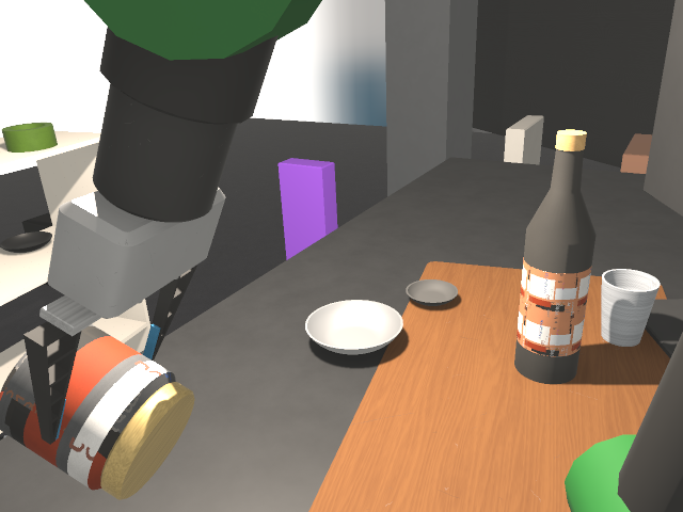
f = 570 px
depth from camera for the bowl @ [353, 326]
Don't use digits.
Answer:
Eighty-five centimetres
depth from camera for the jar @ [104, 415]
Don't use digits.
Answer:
Thirty-four centimetres
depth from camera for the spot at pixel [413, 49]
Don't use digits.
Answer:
Two hundred fifty-nine centimetres
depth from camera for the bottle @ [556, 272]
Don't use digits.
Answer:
Sixty-five centimetres
